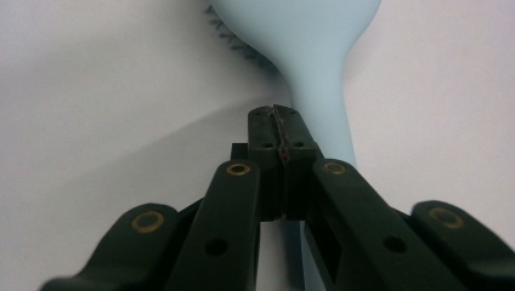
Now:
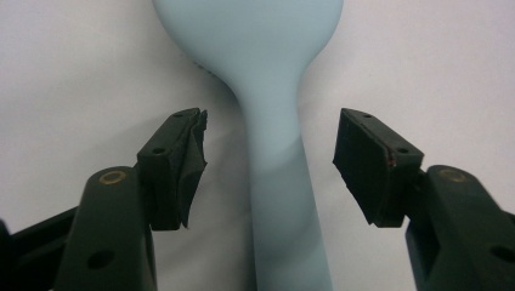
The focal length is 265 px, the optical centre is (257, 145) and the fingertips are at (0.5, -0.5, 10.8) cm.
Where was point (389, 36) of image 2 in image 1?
[413, 19]
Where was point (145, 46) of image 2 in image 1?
[176, 26]
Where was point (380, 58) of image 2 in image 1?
[405, 41]
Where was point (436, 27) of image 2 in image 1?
[456, 10]
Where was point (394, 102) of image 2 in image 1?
[417, 84]
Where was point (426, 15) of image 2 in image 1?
out of view
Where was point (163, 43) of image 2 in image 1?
[197, 23]
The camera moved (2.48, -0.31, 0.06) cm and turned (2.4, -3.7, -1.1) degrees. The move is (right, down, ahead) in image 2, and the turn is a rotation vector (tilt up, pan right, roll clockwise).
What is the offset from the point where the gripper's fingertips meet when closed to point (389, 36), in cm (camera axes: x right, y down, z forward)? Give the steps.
In image 1: (413, 19)
Lens distortion: small
Corrected for the turn = (413, 19) rotated by (-2.4, 3.7, 1.1) degrees = (436, 31)
Shift in x = 436 − 389 = 47 px
Pixels from centre = 436 − 257 = 179 px
Depth = (focal length × move right − pixels from centre × move ahead) / shift = (265 × 2.48 − 179 × 0.06) / 47 = (657.2 − 10.74) / 47 = 646.46 / 47 = 13.8 cm
Right of the camera = (x − centre x) × depth / focal length = (389 − 257) × 13.8 / 265 = 6.9 cm
Down from the camera = (y − centre y) × depth / focal length = (36 − 145) × 13.8 / 265 = -5.7 cm
Offset = (right, down, depth) − fingertips = (6.9, -5.7, 13.8) − (0.5, -0.5, 10.8) = (6.4, -5.2, 3.0) cm
Would the fingertips close on that exact spot? no
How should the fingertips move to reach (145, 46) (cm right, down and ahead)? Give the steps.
In image 1: (176, 26)
Lens distortion: small
Corrected for the turn = (176, 26) rotated by (-2.4, 3.7, 1.1) degrees = (198, 40)
Shift in x = 198 − 145 = 53 px
Pixels from centre = 198 − 257 = -59 px
Depth = (focal length × move right − pixels from centre × move ahead) / shift = (265 × 2.48 − (-59) × 0.06) / 53 = (657.2 − (-3.54)) / 53 = 660.74 / 53 = 12.5 cm
Right of the camera = (x − centre x) × depth / focal length = (145 − 257) × 12.5 / 265 = -5.3 cm
Down from the camera = (y − centre y) × depth / focal length = (46 − 145) × 12.5 / 265 = -4.7 cm
Offset = (right, down, depth) − fingertips = (-5.3, -4.7, 12.5) − (0.5, -0.5, 10.8) = (-5.8, -4.2, 1.7) cm
Would the fingertips close on that exact spot? no
